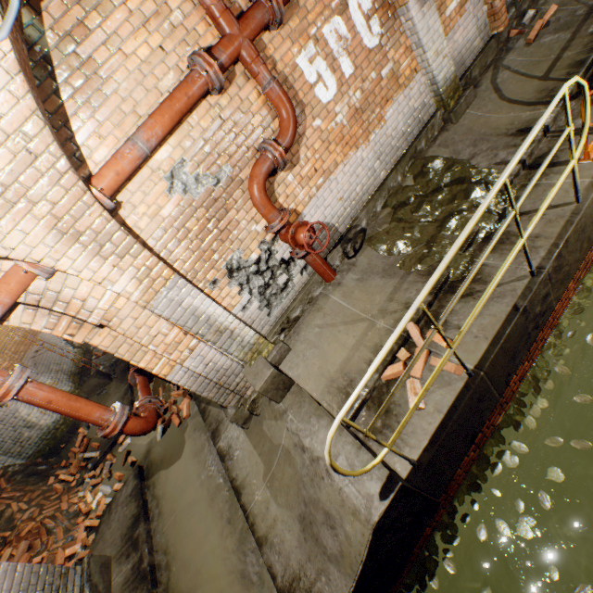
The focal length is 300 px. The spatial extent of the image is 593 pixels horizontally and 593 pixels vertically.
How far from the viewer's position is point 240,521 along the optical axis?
3.82 m

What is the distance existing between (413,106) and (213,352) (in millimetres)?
4696

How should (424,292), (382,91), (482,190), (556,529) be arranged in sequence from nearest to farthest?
1. (424,292)
2. (482,190)
3. (382,91)
4. (556,529)

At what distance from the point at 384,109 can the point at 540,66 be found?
2.67 meters

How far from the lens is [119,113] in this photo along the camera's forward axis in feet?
9.09

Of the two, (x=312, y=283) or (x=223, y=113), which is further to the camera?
(x=312, y=283)

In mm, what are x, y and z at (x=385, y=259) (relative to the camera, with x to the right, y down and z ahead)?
(1273, -521, 4223)

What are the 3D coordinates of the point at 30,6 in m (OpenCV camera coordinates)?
(-2.09, -2.28, 2.33)

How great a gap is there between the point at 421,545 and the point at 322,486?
1409 millimetres

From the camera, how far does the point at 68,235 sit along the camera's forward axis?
100 inches

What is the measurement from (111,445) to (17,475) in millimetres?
2471

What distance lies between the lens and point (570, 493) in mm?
5094

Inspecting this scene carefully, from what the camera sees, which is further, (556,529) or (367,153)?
(556,529)

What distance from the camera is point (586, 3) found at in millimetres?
4793

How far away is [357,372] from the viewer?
3590 millimetres

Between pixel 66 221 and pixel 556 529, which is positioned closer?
pixel 66 221

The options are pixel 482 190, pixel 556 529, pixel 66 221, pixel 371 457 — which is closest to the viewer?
pixel 66 221

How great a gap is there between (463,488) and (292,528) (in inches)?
78.4

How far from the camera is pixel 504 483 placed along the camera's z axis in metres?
4.28

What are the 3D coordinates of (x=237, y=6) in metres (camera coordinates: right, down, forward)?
(-0.60, -2.98, 3.04)

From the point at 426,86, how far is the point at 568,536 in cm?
765

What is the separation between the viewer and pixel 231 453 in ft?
14.5

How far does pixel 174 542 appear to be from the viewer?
4.31 metres
